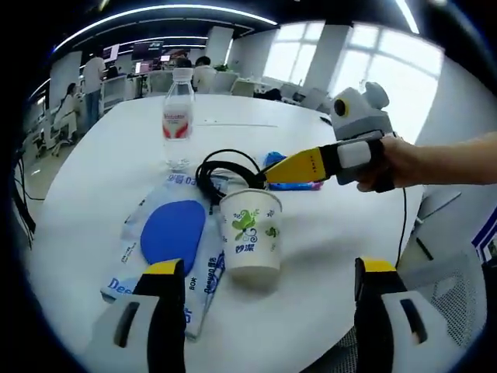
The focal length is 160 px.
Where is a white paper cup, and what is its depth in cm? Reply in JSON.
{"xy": [251, 211], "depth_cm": 15.9}
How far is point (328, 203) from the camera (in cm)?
30.4
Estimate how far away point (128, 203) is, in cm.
18.3
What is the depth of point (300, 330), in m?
0.125
